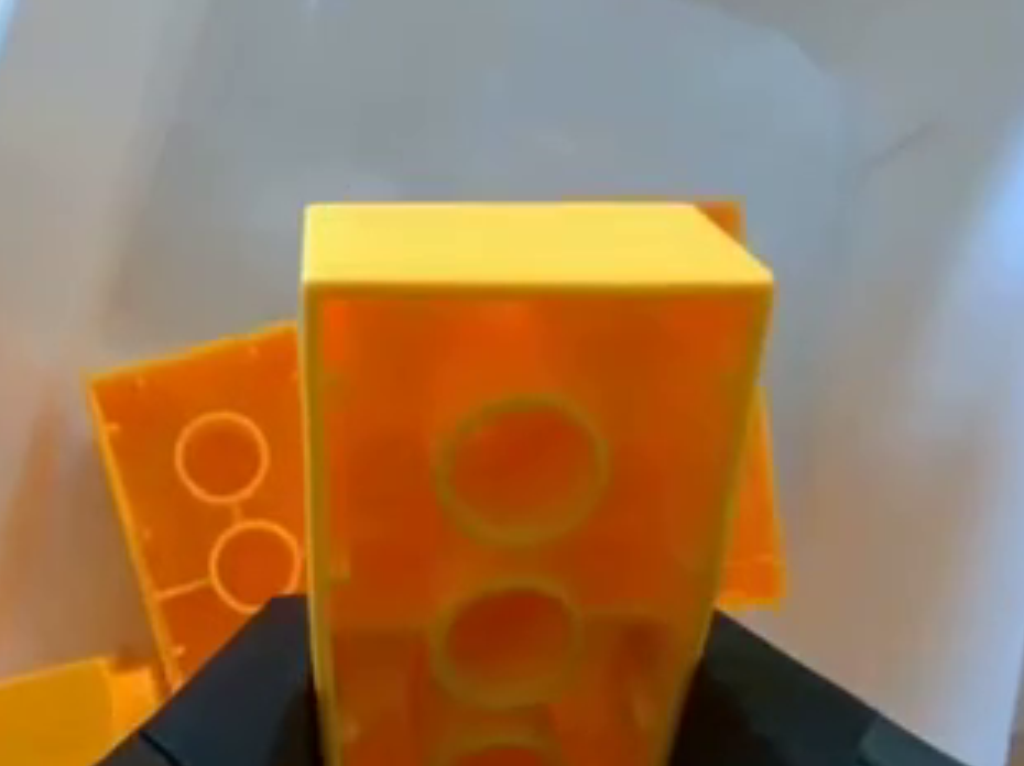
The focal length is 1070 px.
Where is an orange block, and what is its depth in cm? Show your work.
Pixel: (523, 487)
Endpoints: (308, 571), (725, 571)
Apparent size = 725 − 308 = 417 px
Actual size ≈ 3.1 cm
Distance = focal length × actual size / apparent size = 1070 × 3.1 / 417 = 8.0 cm
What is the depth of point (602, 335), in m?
0.072
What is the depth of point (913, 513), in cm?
16.8
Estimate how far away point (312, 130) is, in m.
0.187
